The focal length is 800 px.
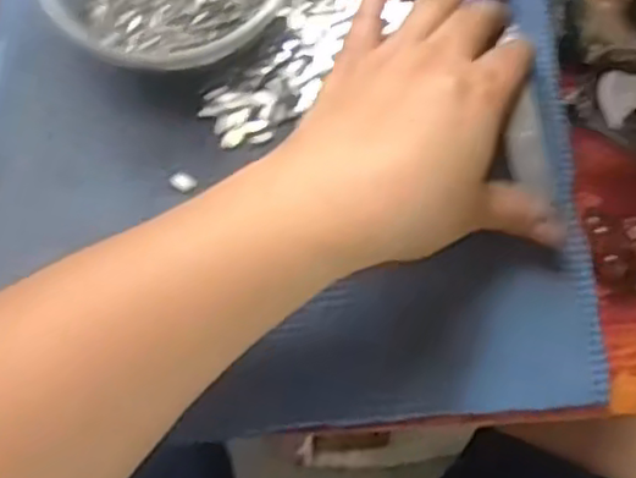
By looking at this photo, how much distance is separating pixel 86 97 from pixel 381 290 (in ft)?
0.56

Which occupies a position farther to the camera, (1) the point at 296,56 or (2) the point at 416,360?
(1) the point at 296,56

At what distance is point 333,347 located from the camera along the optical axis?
34.2cm

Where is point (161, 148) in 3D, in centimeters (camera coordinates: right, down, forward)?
(-7.2, -4.3, 38.1)

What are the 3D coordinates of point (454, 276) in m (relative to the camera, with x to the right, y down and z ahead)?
(0.060, 0.016, 0.349)

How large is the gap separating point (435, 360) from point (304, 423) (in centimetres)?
6.0

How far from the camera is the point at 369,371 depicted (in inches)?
13.59

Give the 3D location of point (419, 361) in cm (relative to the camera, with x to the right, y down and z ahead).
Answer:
(4.4, 5.2, 34.8)

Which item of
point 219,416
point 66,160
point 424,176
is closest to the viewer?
point 424,176

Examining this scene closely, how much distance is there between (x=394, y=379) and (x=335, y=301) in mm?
42

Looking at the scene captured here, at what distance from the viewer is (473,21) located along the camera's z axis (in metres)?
0.34

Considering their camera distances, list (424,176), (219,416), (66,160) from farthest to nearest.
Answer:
(66,160) → (219,416) → (424,176)

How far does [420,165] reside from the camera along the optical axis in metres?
0.29

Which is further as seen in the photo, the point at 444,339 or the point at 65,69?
the point at 65,69

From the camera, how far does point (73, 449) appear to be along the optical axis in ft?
0.92

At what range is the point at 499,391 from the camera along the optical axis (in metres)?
0.35

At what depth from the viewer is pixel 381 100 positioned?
0.973 feet

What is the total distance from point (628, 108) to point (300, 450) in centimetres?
81.1

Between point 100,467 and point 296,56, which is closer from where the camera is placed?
point 100,467

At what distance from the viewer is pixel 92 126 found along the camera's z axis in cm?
38.7

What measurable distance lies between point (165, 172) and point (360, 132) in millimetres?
121

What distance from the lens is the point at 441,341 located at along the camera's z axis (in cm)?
34.9

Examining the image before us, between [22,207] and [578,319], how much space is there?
9.92 inches
